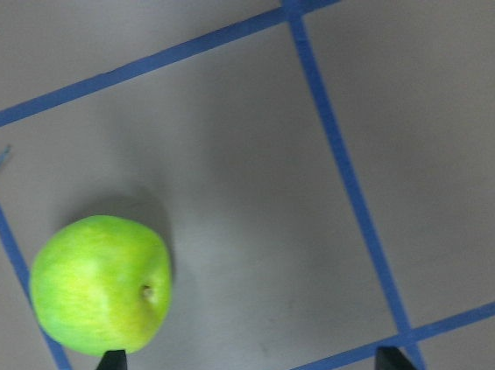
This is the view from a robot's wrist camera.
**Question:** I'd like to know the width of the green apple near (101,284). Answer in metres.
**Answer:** 0.081 m

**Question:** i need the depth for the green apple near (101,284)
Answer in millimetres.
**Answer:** 222 mm

